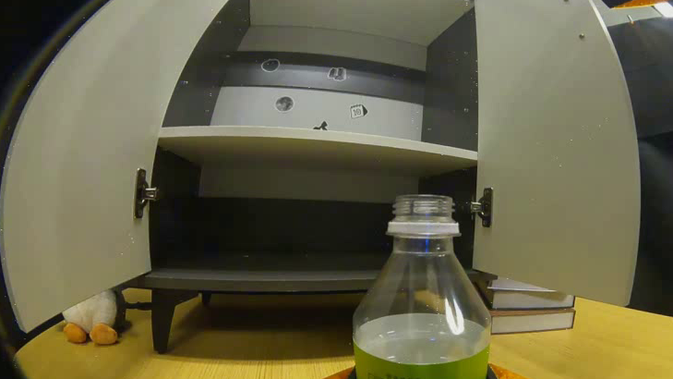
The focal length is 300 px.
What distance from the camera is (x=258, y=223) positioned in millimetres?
585

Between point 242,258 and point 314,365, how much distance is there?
0.771ft

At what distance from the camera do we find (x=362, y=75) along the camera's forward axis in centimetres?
65.9

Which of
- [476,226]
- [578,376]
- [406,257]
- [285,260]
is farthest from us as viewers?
[285,260]

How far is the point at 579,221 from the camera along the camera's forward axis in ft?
0.71

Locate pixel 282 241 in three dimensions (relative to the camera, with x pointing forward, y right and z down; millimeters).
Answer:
(590, -114, 115)

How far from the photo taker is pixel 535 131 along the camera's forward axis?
0.29 meters

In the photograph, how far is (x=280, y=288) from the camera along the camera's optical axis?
328 millimetres

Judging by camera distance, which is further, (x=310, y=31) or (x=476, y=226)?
(x=310, y=31)

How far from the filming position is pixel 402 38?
68.4 cm

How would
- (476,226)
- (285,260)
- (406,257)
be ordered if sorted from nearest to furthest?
(406,257), (476,226), (285,260)

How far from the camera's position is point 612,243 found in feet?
0.57

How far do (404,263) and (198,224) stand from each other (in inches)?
21.76

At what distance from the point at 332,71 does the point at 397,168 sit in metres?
0.32

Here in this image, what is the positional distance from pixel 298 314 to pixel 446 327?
0.48m

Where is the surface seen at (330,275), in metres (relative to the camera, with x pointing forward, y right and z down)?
(0.370, -0.010, 0.124)

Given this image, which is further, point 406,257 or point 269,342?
point 269,342

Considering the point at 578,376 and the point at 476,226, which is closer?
the point at 578,376

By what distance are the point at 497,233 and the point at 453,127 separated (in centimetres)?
26.3

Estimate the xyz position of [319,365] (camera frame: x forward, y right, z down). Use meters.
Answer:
(0.321, -0.038, 0.251)

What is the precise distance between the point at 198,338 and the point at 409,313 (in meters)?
0.43

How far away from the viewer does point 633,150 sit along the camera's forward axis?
0.524 feet

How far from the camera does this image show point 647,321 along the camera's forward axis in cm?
27.8
